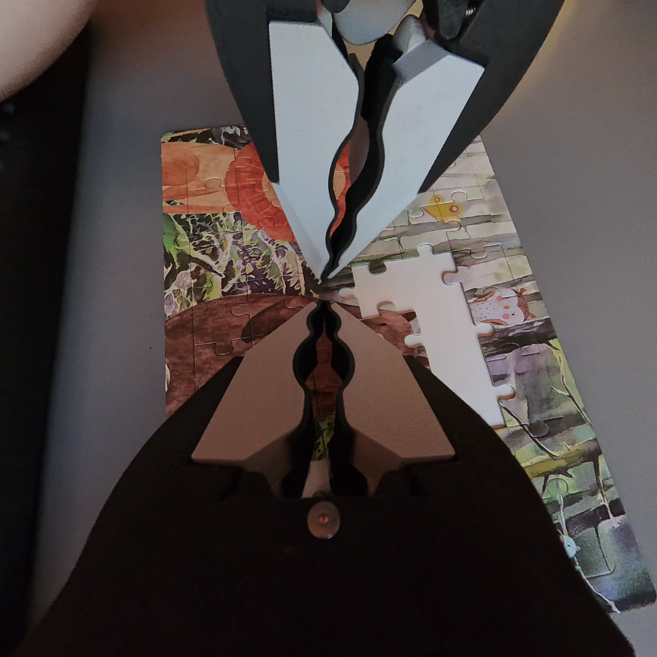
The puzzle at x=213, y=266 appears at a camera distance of 0.16 meters.
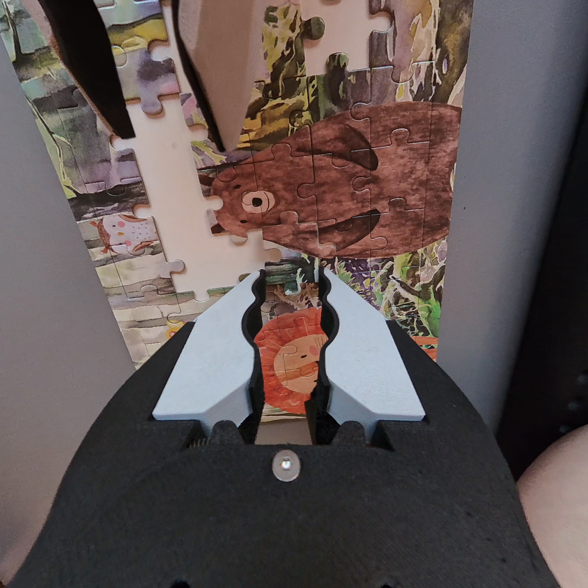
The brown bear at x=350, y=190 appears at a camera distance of 0.14 meters.
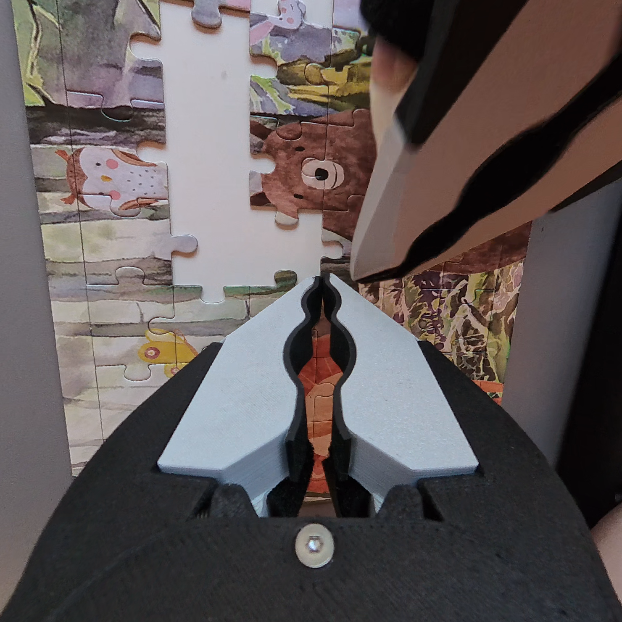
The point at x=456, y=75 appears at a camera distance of 0.06 meters.
